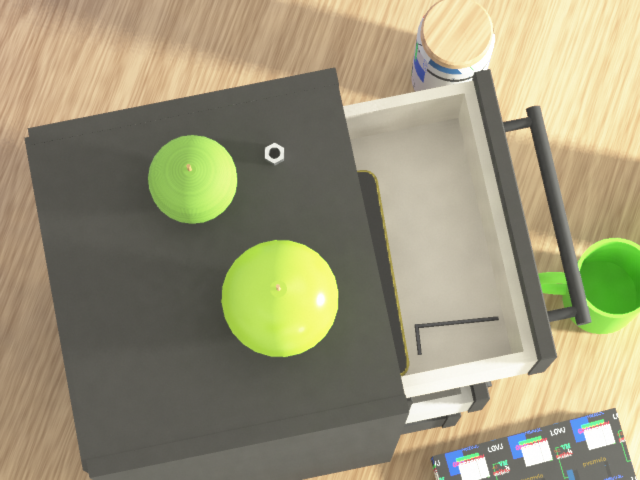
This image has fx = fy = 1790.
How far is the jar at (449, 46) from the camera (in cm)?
158.3
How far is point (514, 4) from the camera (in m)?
1.689
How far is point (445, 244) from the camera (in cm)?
132.6
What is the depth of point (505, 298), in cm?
128.3
